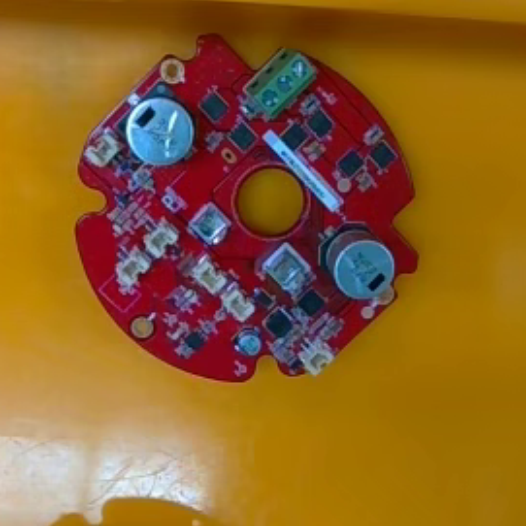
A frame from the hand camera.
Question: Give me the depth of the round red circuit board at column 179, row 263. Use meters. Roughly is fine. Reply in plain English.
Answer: The round red circuit board at column 179, row 263 lies at roughly 0.21 m from the camera.

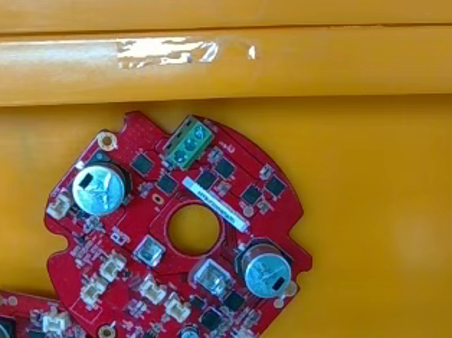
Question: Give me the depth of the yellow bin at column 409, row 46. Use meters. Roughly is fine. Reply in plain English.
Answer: The yellow bin at column 409, row 46 lies at roughly 0.13 m from the camera.

